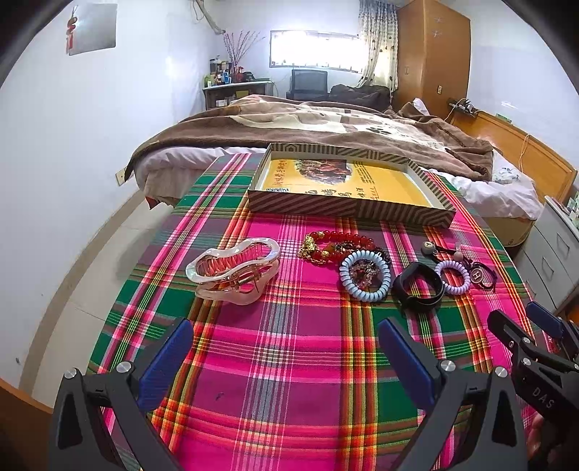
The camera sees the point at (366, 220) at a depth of 302 mm.
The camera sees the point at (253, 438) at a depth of 116 mm.
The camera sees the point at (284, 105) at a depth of 1123 mm.
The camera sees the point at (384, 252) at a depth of 248 mm.
